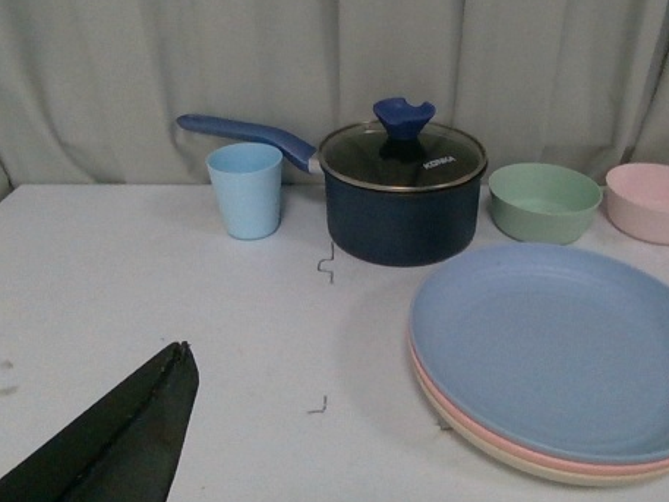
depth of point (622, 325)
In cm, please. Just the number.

46.6

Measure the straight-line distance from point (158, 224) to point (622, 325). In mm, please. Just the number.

475

